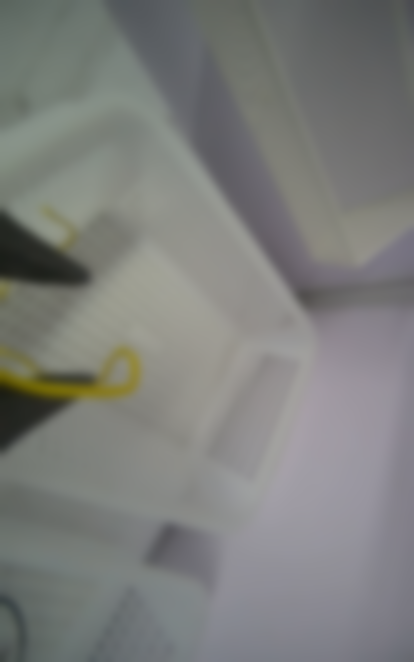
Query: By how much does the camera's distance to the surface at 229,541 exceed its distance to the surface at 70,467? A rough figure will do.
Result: ~125 millimeters.
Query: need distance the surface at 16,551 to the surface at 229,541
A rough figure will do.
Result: ~229 millimeters.
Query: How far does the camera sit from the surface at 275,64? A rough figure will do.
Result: ~152 millimeters.
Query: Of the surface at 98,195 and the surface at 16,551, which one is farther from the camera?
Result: The surface at 98,195.
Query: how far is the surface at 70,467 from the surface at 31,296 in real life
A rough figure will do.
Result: ~156 millimeters.
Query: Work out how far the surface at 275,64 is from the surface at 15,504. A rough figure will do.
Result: ~399 millimeters.
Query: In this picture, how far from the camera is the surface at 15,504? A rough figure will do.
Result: ~213 millimeters.
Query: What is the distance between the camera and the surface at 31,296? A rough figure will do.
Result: ~219 millimeters.
